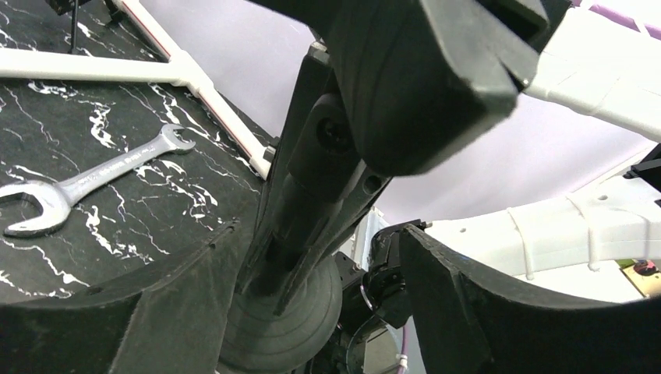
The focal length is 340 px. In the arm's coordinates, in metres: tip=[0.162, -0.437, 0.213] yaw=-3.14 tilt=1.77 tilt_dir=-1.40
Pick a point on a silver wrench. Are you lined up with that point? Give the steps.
Silver wrench: pixel (54, 198)
Going straight down, the gripper lands at: (315, 233)
Gap right in the image: about -0.127 m
Gap up in the image: about 0.104 m
Image right, in the arm's axes = (cos(yaw), sin(yaw)) = (cos(-3.14), sin(-3.14)) = (-1.000, -0.002)
Image up, in the arm's axes = (-sin(yaw), cos(yaw)) = (0.002, -1.000)
Move = gap right * image right + gap up * image up = -0.127 * (-1.000, -0.002) + 0.104 * (0.002, -1.000) = (0.127, -0.104) m
Goal = tip + move = (0.162, -0.437) + (0.127, -0.104) = (0.289, -0.541) m
Length of the move = sqrt(0.127^2 + (-0.104)^2) = 0.164 m
Lined up (within 0.02 m)? 0.164 >= 0.02, so no
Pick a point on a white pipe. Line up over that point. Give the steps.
White pipe: pixel (23, 64)
Going straight down, the gripper lands at: (315, 233)
Gap right in the image: about -0.226 m
Gap up in the image: about 0.212 m
Image right, in the arm's axes = (cos(yaw), sin(yaw)) = (cos(-3.14), sin(-3.14)) = (-1.000, -0.002)
Image up, in the arm's axes = (-sin(yaw), cos(yaw)) = (0.002, -1.000)
Move = gap right * image right + gap up * image up = -0.226 * (-1.000, -0.002) + 0.212 * (0.002, -1.000) = (0.226, -0.212) m
Goal = tip + move = (0.162, -0.437) + (0.226, -0.212) = (0.388, -0.649) m
Length of the move = sqrt(0.226^2 + (-0.212)^2) = 0.310 m
Lined up already (within 0.02 m)? 0.310 >= 0.02, so no
